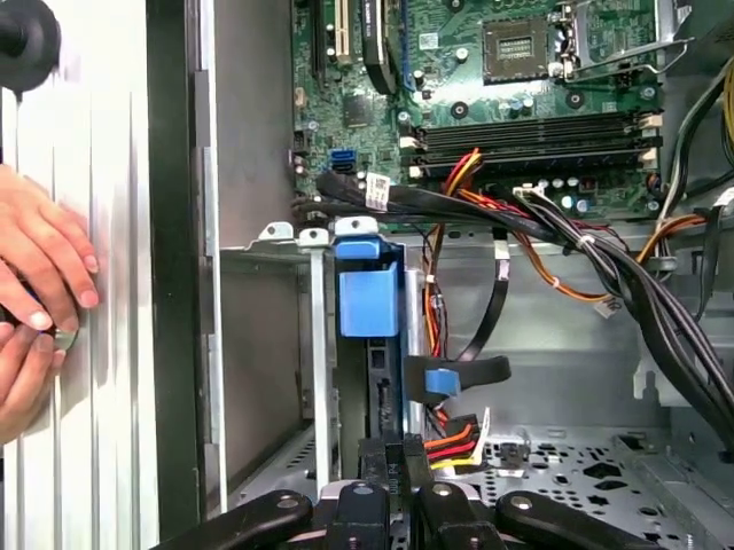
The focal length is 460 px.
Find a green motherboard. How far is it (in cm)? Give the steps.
Position in the image: (485, 80)
Opposite edges: (295, 109), (658, 109)
Size in the image = 658 - 295 = 363 px
Actual size ≈ 24.2 cm
Distance from the camera = focal length × actual size / size in the image = 460 × 24.2 / 363 = 30.7 cm
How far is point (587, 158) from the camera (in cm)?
27.6
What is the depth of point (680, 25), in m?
0.260
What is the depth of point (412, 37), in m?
0.318
